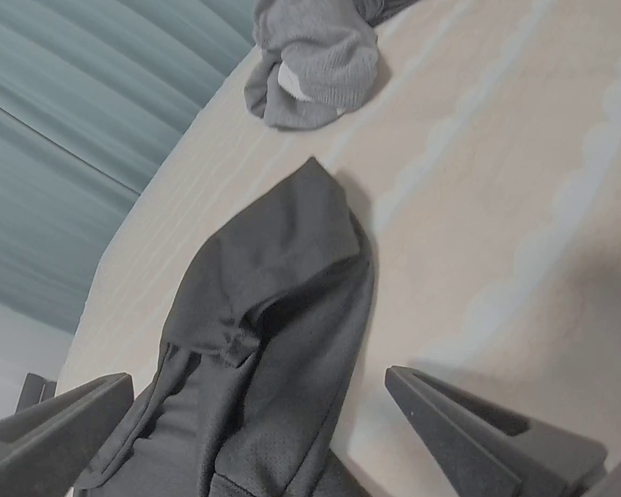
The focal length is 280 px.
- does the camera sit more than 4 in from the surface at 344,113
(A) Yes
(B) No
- (A) Yes
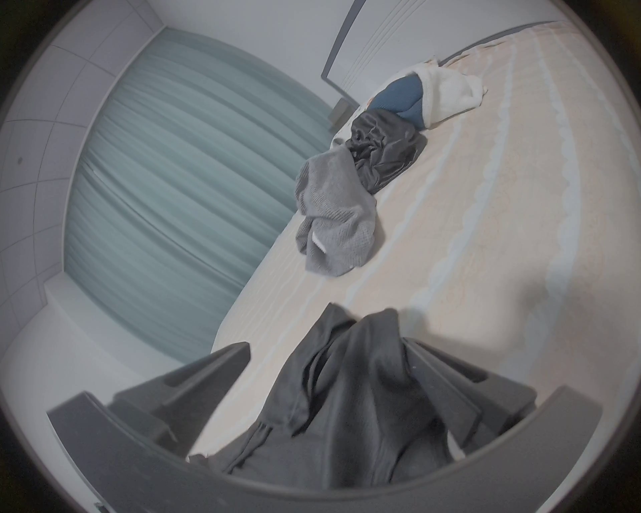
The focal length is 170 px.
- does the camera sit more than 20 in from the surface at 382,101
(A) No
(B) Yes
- (A) No
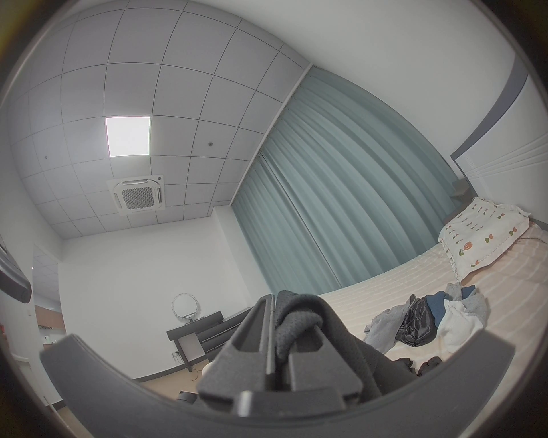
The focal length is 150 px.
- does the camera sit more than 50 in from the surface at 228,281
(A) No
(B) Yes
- (B) Yes
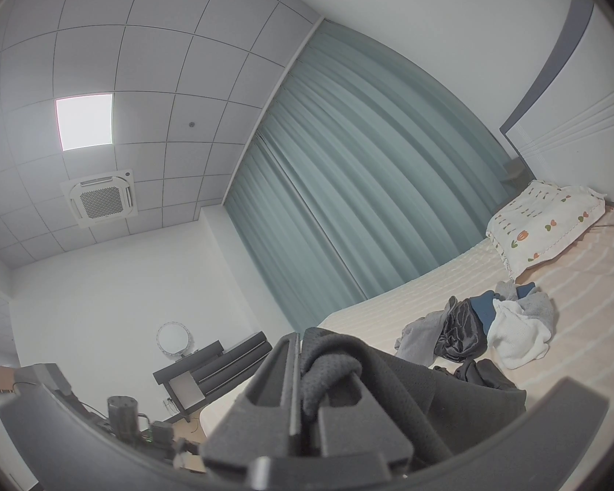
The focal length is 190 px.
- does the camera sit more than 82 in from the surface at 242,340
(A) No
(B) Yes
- (B) Yes
